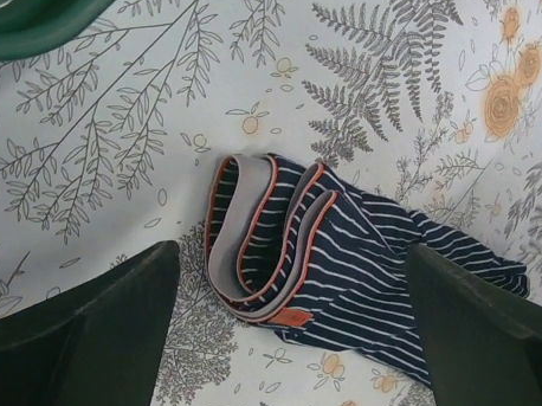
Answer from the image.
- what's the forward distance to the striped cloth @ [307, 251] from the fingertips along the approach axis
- Approximately 2.9 cm.
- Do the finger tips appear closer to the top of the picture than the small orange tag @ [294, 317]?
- Yes.
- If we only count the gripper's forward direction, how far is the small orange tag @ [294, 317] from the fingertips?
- Something like 1.1 cm.
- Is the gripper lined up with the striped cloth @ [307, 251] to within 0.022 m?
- No.
